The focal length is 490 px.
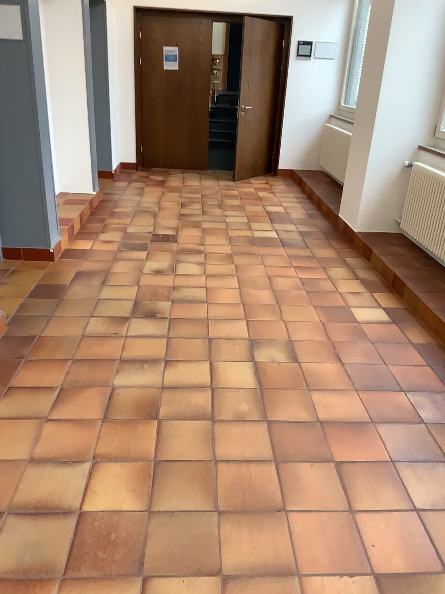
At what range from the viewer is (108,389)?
95.6 inches

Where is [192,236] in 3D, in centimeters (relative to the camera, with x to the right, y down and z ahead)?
(-28, -51, 468)

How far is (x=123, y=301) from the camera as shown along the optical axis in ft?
11.0

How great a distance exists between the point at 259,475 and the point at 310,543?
0.33 metres

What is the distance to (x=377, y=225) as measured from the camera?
15.4ft

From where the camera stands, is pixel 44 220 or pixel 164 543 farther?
pixel 44 220

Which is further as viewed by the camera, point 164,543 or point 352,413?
point 352,413

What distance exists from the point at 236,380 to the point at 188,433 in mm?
487

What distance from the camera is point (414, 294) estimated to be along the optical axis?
11.5 feet

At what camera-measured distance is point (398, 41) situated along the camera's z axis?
408cm

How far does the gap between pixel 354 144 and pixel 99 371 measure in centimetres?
332

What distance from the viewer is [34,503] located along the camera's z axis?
1775 millimetres

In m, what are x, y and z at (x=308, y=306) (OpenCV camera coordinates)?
(0.61, 0.11, 3.44)

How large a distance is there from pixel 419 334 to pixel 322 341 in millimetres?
651

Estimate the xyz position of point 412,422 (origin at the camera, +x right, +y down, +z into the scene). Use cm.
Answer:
(90, 62, 232)

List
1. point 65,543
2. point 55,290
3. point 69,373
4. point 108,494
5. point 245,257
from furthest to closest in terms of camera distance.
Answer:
point 245,257 → point 55,290 → point 69,373 → point 108,494 → point 65,543

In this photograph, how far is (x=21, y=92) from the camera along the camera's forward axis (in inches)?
138

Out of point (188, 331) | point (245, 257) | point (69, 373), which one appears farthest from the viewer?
point (245, 257)

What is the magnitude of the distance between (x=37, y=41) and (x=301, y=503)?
3378 mm

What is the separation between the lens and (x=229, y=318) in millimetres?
3225

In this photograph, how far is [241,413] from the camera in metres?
2.32

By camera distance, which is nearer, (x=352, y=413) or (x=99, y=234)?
(x=352, y=413)

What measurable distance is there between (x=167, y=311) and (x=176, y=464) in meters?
1.39
